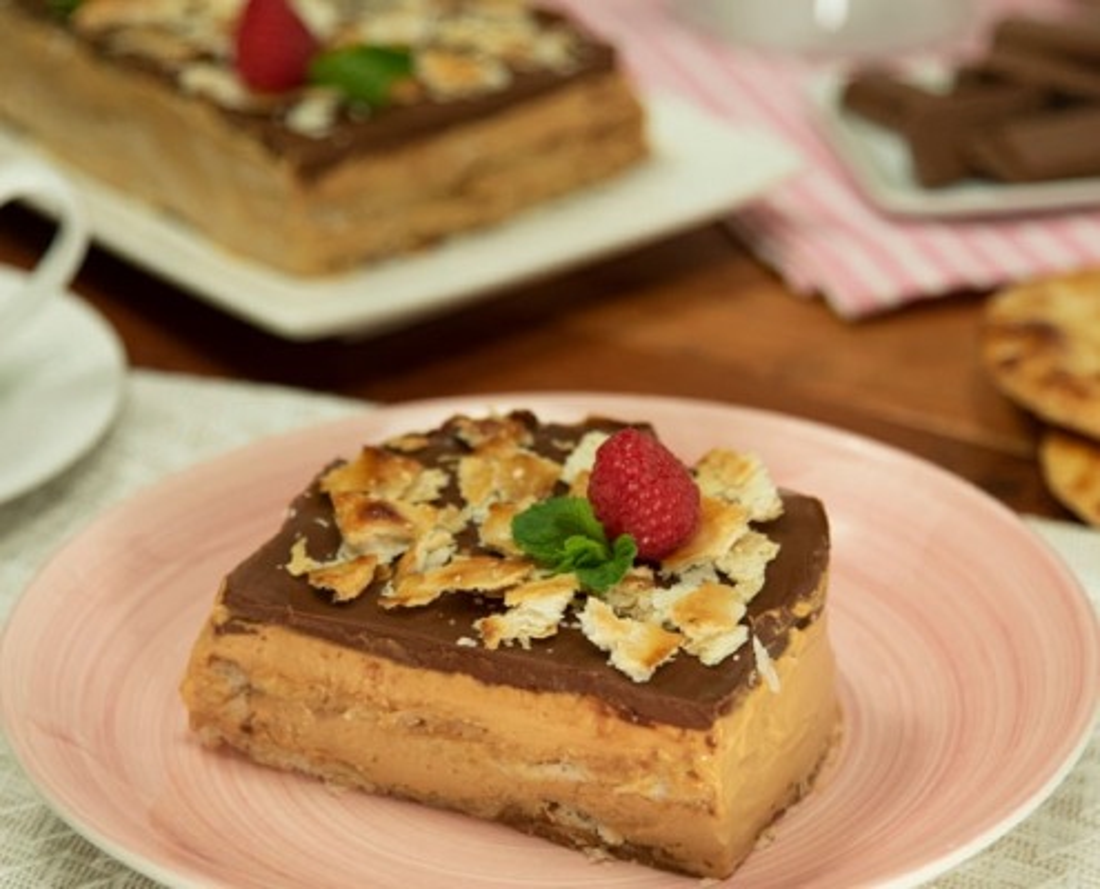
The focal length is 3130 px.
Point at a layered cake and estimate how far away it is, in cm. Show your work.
Position in the image: (538, 638)
Edges: (214, 612), (832, 661)
Apparent span = √((832 − 214)² + (661 − 612)²) = 620 px
Real span ≈ 11.9 cm
Depth = focal length × real span / apparent span = 3130 × 11.9 / 620 = 60.1 cm
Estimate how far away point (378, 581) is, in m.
0.608
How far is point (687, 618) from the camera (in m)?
0.583
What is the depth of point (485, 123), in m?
0.895
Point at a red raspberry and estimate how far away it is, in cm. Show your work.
Position in the image: (643, 494)
Edges: (610, 438), (676, 547)
Apparent span = √((676 − 610)² + (547 − 438)²) = 127 px
Real span ≈ 2.4 cm
Depth = focal length × real span / apparent span = 3130 × 2.4 / 127 = 59.1 cm
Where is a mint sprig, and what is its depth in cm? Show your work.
Position in the image: (574, 543)
Edges: (516, 516), (627, 570)
Apparent span = √((627 − 516)² + (570 − 516)²) = 123 px
Real span ≈ 2.4 cm
Depth = focal length × real span / apparent span = 3130 × 2.4 / 123 = 61.1 cm
